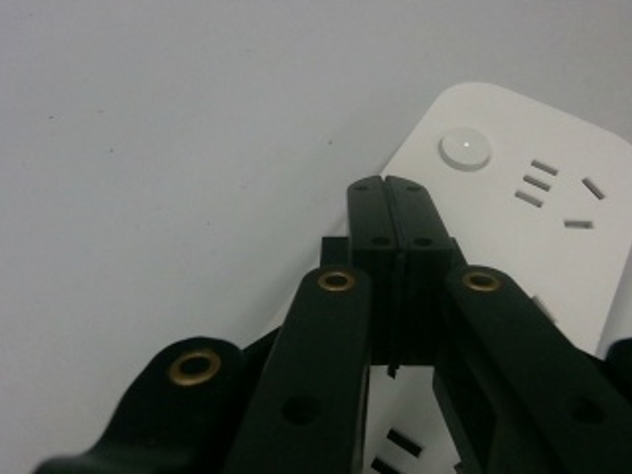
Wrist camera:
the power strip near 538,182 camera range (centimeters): 11.9
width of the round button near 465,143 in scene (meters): 0.015
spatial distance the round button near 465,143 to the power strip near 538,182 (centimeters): 2.3
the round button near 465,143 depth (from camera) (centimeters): 12.3
